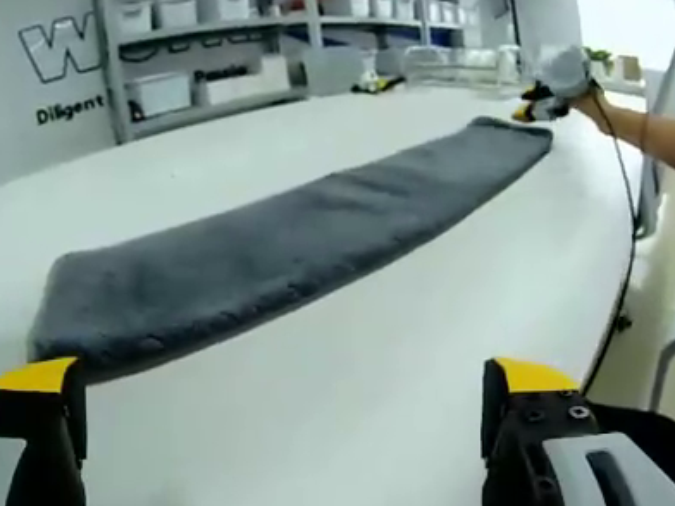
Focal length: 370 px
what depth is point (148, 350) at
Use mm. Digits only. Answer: 193
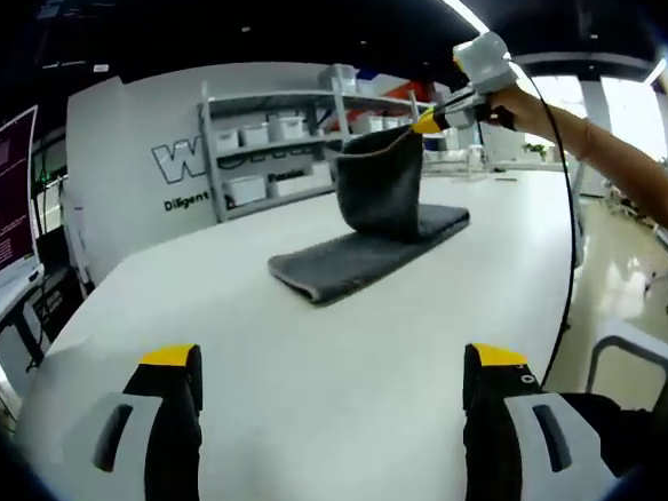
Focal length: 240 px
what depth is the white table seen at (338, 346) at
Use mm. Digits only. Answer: 189
